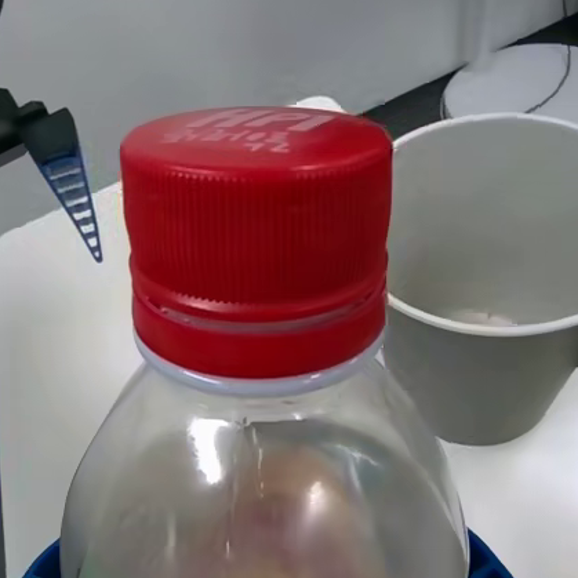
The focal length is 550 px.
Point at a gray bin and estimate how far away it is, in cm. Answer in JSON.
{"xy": [495, 269], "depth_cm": 53.6}
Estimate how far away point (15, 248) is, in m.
0.849
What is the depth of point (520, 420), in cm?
45.6
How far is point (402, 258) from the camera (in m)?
0.503
